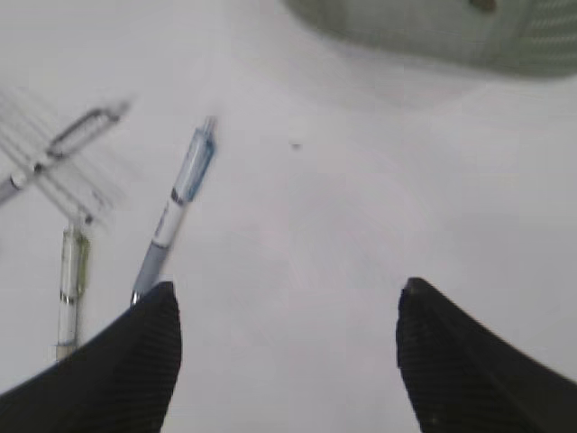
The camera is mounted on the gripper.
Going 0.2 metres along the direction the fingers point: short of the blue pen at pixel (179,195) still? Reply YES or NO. NO
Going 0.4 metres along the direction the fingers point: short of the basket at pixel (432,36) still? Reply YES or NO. NO
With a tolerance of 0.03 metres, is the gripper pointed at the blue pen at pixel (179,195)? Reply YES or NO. NO
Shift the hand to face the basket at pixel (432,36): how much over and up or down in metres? right: 0.090 metres / up: 0.052 metres
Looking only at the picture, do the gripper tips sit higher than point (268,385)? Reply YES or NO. YES
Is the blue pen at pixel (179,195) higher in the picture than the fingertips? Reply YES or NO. YES
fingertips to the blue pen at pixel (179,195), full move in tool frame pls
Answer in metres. left: 0.066 metres / down: 0.042 metres / forward: 0.163 metres
